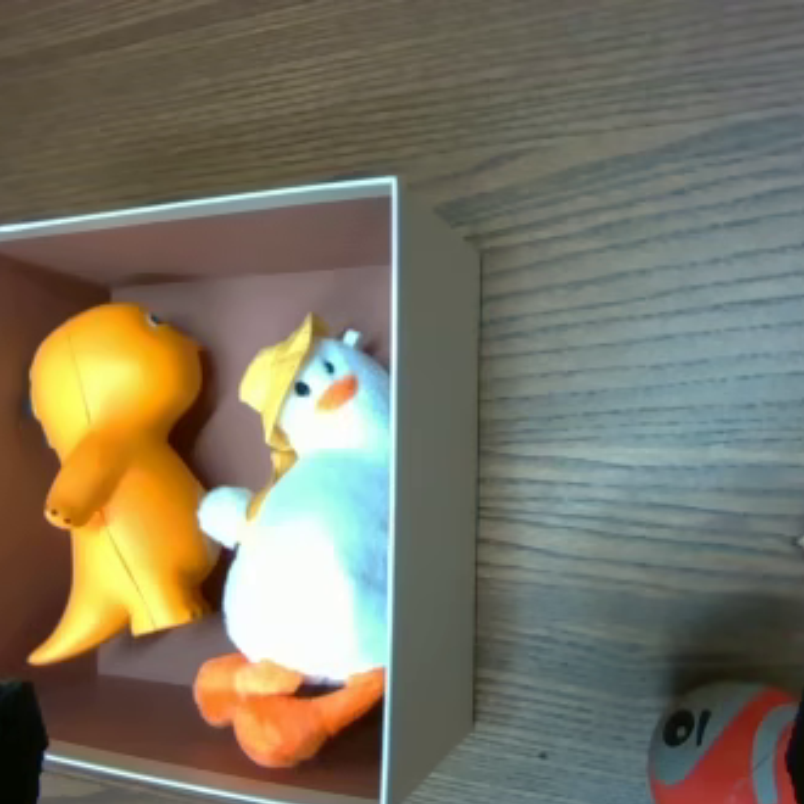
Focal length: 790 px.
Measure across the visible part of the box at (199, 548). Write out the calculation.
True size ≈ 19.5 cm
Opposite edges: (195, 791), (207, 199)
Size in the image = √((207 − 195)² + (791 − 199)²) = 592 px
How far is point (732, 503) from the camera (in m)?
0.281
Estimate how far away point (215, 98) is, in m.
0.373
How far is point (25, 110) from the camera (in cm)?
41.8
